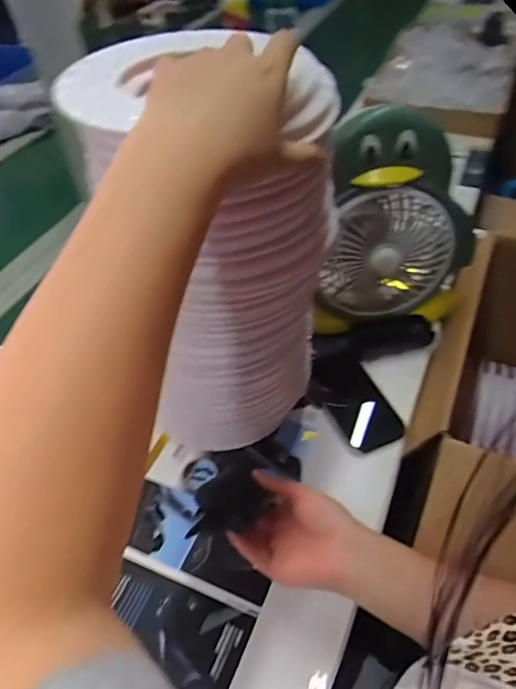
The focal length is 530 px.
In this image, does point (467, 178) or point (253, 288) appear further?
point (467, 178)

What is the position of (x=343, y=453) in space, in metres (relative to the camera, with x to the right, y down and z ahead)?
(0.102, 0.129, 0.627)

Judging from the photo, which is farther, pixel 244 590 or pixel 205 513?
pixel 244 590

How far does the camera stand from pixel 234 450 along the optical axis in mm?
637

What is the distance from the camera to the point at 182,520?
22.92 inches

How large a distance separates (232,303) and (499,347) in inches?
36.53

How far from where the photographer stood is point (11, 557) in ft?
0.630

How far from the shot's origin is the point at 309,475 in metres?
0.629

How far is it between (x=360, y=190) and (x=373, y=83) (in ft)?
2.344

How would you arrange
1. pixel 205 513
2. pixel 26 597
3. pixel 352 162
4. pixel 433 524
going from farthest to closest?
pixel 352 162
pixel 433 524
pixel 205 513
pixel 26 597

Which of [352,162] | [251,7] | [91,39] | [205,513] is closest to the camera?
[205,513]

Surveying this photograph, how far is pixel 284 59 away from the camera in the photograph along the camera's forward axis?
11.81 inches

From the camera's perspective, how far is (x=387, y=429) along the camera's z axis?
2.093 feet

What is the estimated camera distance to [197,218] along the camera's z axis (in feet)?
0.820

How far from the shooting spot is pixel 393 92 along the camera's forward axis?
1.133 meters

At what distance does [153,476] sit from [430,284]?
43.8 centimetres

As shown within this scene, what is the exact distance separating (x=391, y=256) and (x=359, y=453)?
9.81 inches

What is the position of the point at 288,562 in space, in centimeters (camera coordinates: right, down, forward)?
(2.6, 18.7, 45.5)

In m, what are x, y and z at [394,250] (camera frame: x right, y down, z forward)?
(0.172, -0.119, 0.665)

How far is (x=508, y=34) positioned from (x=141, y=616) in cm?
127.1

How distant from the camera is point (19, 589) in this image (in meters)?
0.188

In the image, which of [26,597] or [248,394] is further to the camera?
[248,394]

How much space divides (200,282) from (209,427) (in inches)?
7.49
